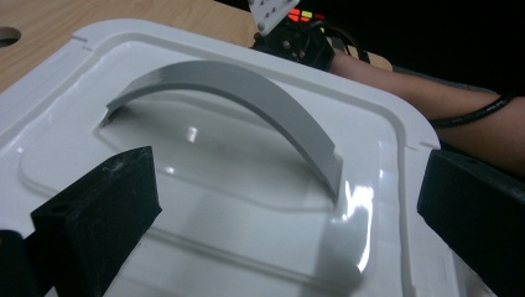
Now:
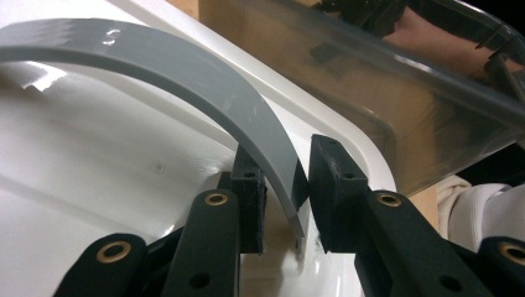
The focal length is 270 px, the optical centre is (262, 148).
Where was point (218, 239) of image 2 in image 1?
on the gripper
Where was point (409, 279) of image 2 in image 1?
on the gripper
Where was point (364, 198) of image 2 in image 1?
on the gripper
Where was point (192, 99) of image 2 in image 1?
moved
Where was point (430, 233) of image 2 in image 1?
on the gripper
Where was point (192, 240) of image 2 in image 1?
on the gripper
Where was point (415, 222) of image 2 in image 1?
on the gripper
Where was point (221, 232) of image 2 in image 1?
on the gripper
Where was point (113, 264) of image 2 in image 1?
on the gripper
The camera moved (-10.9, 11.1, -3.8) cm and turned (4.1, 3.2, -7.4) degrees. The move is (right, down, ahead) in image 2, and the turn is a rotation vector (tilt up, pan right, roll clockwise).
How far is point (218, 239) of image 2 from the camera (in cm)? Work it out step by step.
In image 1: it moves with the camera, so can't triangulate
Depth by eye ≈ 5.7 cm
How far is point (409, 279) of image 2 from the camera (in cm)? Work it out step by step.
In image 1: it moves with the camera, so can't triangulate
Depth by eye ≈ 4.8 cm
